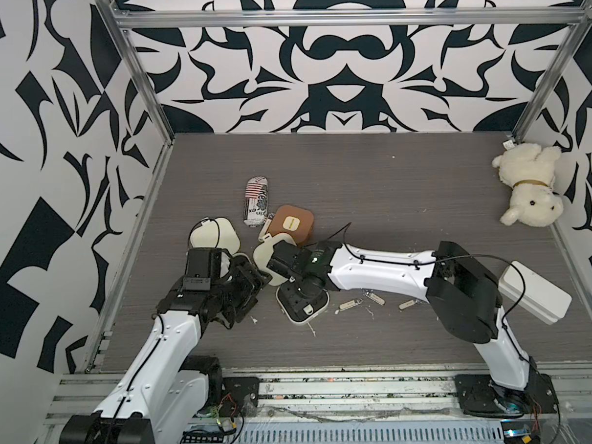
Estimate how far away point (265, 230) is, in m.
1.00
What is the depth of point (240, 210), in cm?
104.2
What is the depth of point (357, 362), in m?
0.80
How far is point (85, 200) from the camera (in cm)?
86.9
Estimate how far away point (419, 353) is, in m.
0.81
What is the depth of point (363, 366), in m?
0.81
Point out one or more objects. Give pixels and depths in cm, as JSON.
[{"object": "small cream clipper", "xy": [374, 297], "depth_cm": 88.0}, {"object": "brown nail kit case", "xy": [297, 221], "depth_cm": 99.8}, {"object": "right circuit board", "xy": [521, 442], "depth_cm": 71.7}, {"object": "crushed flag print can", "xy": [256, 201], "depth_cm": 101.7}, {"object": "white teddy bear plush", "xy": [528, 170], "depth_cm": 103.0}, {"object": "small cream clipper", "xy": [347, 305], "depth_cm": 87.7}]
